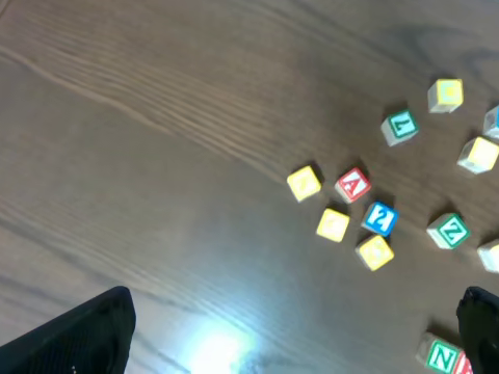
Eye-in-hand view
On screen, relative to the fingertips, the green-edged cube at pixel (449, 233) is higher.
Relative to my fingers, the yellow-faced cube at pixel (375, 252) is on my right.
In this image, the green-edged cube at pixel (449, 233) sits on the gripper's right.
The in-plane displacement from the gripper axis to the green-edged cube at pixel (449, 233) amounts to 0.177 metres to the right and 0.143 metres down.
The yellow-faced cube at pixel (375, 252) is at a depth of 0.380 metres.
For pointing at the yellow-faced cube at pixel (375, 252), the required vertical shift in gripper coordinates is down.
